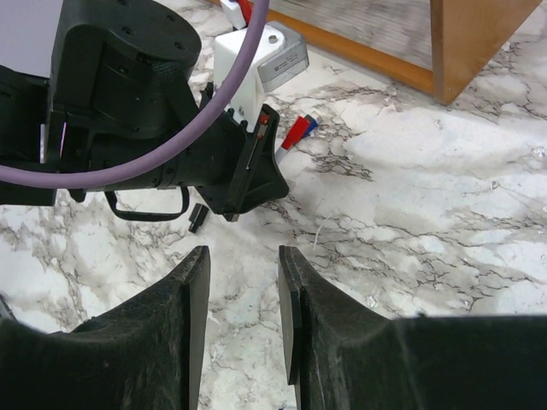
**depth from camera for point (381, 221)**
approx. 13.6 inches

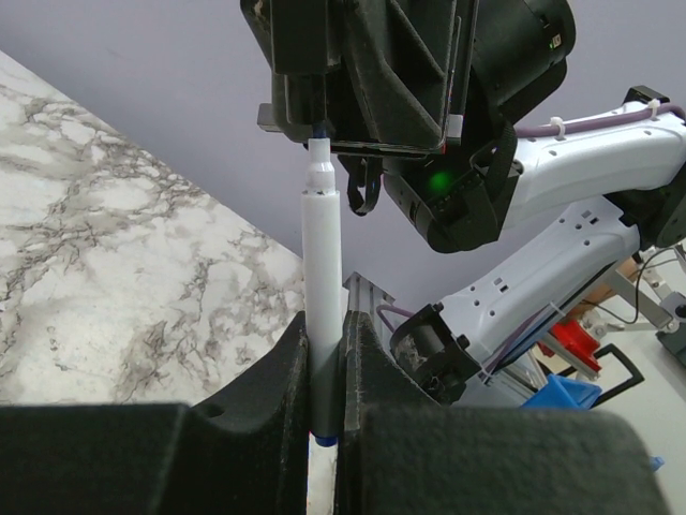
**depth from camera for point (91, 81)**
approx. 26.8 inches

